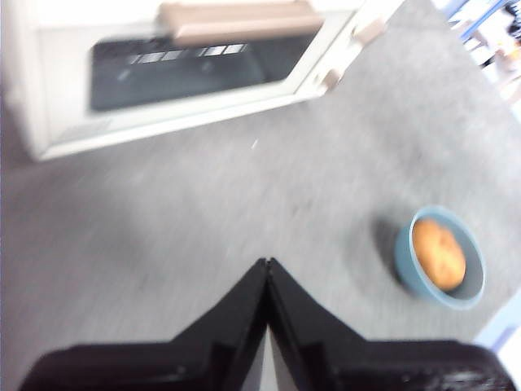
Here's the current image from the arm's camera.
Input: Gripper-frame vertical error to the blue bowl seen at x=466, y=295, in millimeters?
Output: down 203 mm
Input: What's the approach distance from the fingertips to the blue bowl, in millimeters?
Output: about 280 mm
Input: The blue bowl: left or right of the hand?
Output: right
